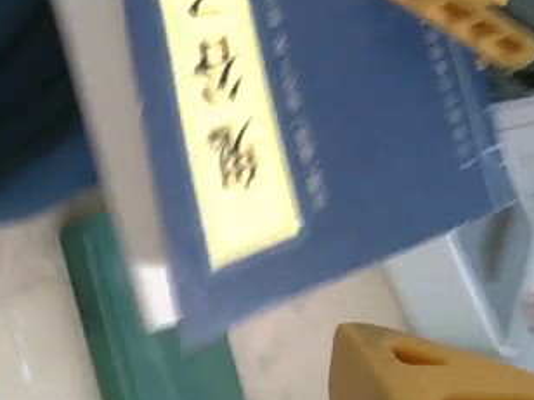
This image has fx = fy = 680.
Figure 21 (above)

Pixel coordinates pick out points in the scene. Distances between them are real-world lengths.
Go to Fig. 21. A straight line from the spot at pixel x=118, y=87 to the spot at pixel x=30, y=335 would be 16.9 centimetres long.
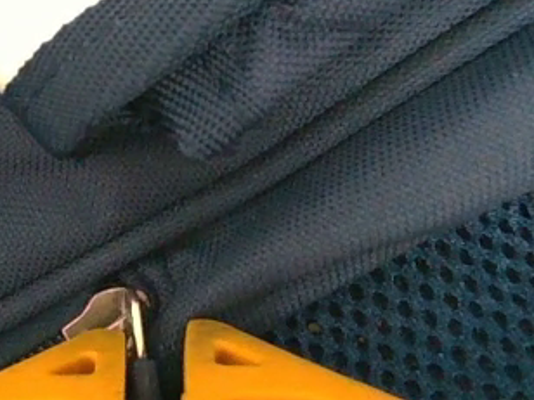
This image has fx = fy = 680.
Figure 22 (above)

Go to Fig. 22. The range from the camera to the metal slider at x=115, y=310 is 9.0 centimetres.
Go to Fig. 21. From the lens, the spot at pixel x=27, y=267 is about 29.3 centimetres away.
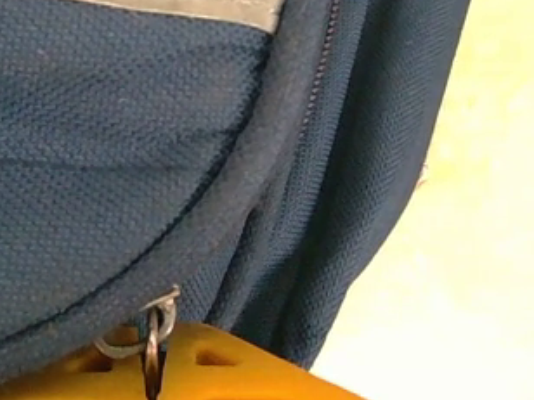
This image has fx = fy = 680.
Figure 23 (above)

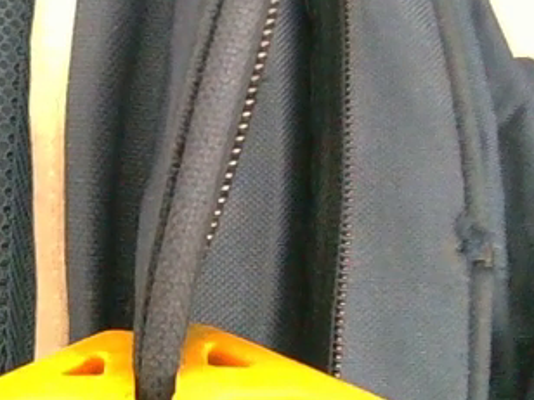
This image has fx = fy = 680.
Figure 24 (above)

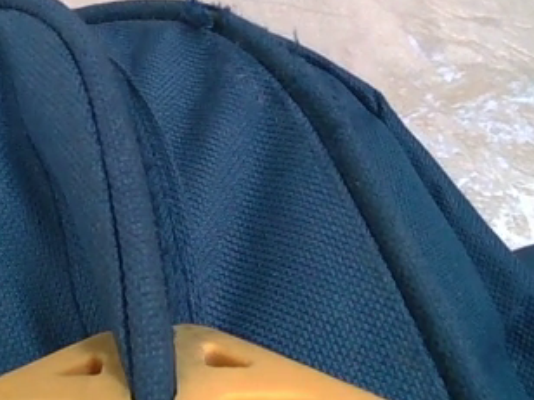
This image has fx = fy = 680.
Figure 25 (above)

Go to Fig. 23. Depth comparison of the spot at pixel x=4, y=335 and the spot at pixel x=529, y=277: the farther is the spot at pixel x=529, y=277.
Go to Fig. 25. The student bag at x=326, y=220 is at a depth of 11.9 centimetres.
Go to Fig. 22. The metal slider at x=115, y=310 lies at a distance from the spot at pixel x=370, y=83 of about 4.4 centimetres.
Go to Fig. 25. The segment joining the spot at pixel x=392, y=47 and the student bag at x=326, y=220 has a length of 19.0 centimetres.
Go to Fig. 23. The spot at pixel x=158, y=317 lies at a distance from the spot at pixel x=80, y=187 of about 1.9 centimetres.
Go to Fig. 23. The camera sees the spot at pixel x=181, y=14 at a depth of 8.5 centimetres.
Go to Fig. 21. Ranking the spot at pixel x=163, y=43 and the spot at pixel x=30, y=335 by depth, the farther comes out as the spot at pixel x=30, y=335.
